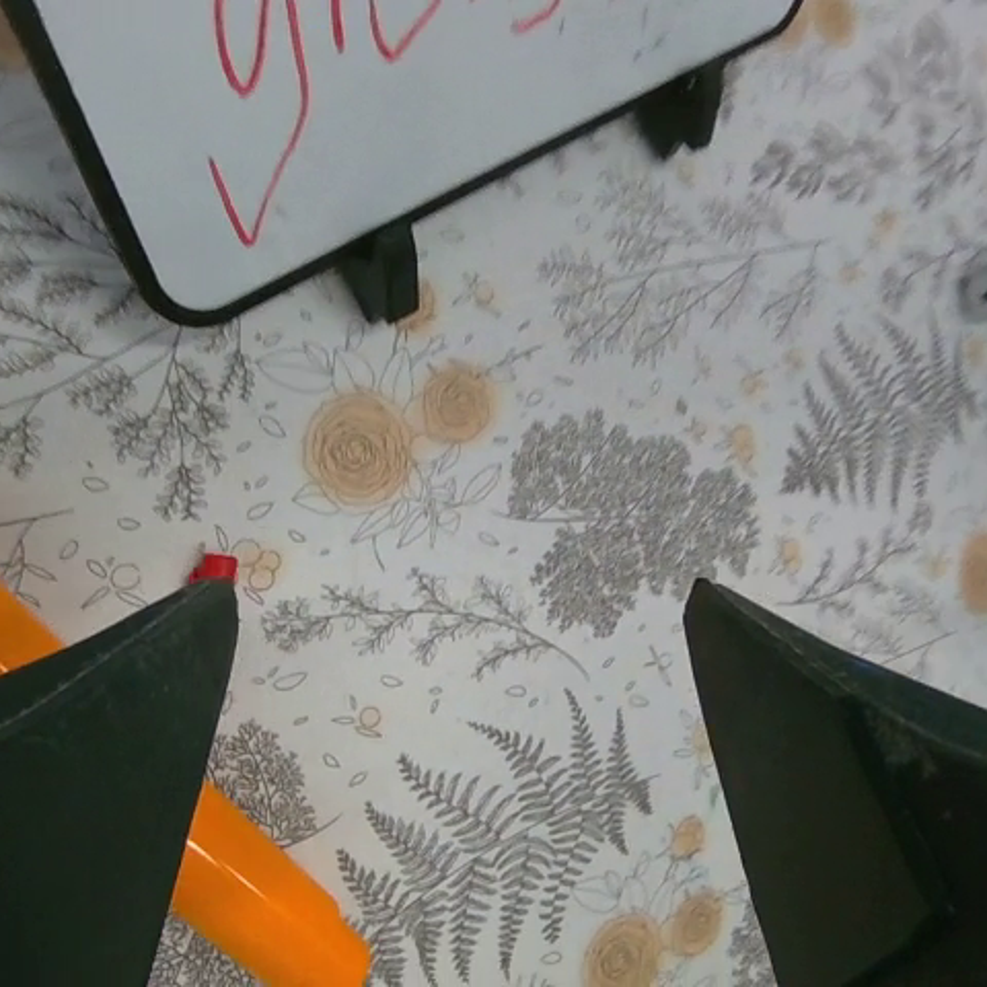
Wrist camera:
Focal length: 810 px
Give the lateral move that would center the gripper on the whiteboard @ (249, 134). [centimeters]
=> left: 5.8cm
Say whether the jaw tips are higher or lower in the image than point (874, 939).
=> higher
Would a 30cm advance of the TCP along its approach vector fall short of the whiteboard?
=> no
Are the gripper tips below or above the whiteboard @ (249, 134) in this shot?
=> below
